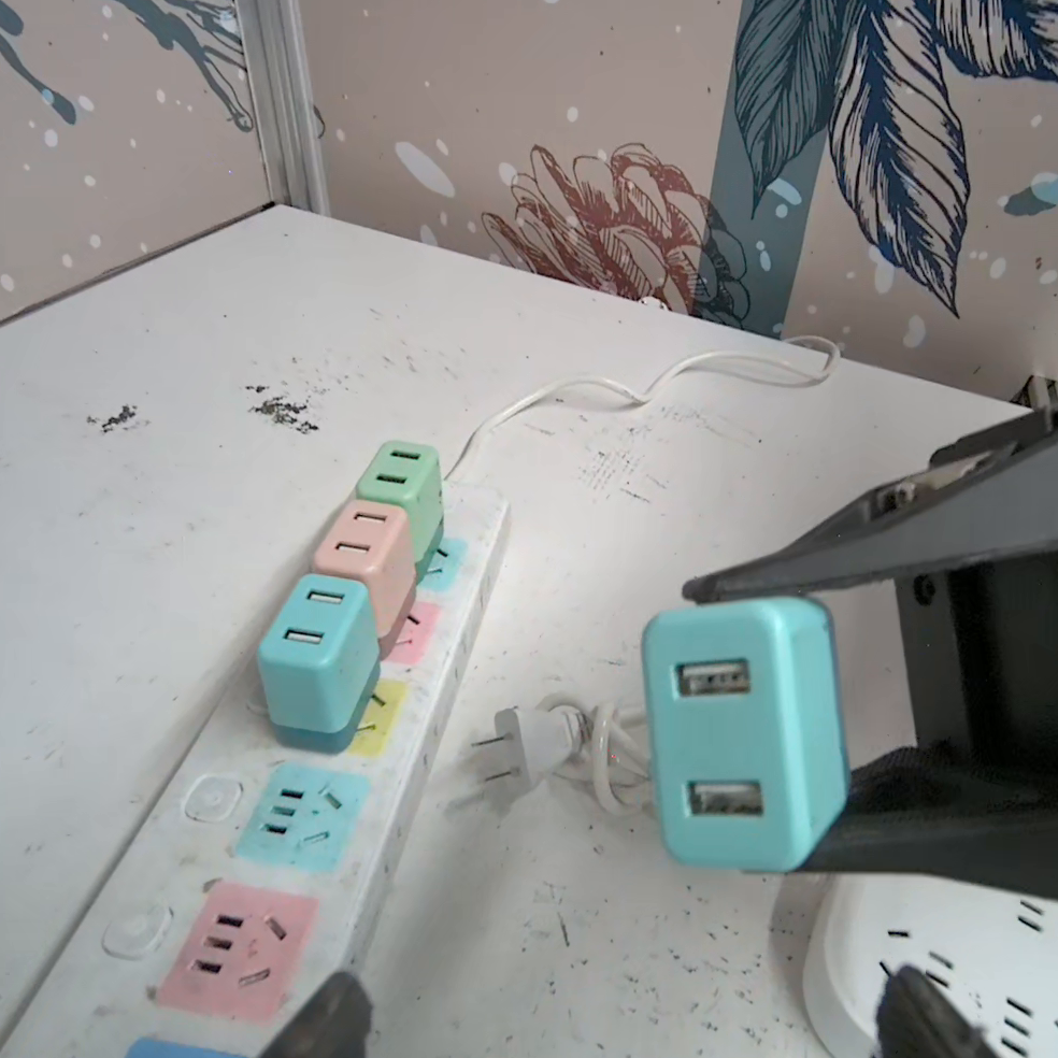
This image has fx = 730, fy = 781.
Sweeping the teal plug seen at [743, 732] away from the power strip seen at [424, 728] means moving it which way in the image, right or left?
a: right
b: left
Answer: a
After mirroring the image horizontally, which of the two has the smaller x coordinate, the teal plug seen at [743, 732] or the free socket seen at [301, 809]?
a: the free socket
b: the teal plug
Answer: b
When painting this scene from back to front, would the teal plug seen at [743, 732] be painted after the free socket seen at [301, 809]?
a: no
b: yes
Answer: b
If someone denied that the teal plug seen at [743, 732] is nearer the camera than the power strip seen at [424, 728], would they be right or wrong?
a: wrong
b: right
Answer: a
